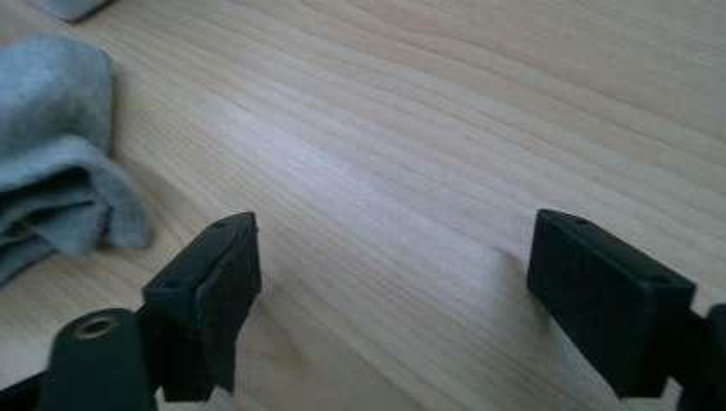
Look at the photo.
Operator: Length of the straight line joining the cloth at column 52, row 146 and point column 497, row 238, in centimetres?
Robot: 13.0 centimetres
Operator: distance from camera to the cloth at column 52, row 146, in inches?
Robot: 4.1 inches
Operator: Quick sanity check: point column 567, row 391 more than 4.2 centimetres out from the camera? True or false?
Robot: true
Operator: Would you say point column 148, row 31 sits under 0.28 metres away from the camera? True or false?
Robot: true
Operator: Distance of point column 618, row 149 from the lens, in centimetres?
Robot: 12.2 centimetres
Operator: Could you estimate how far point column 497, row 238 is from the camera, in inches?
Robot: 4.3 inches
